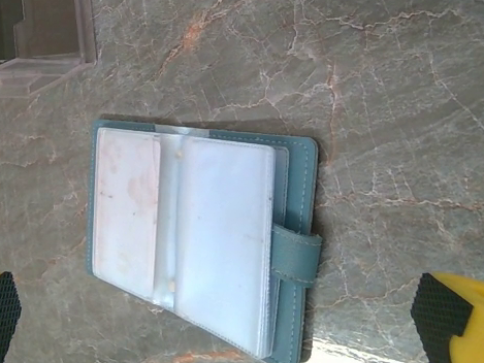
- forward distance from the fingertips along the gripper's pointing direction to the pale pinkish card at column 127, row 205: 12.6 cm
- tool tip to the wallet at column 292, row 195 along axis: 7.7 cm
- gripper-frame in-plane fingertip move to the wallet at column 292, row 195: right: 3.4 cm and down: 2.5 cm
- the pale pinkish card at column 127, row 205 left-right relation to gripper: left
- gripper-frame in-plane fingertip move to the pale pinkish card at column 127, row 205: left: 5.1 cm and down: 6.5 cm
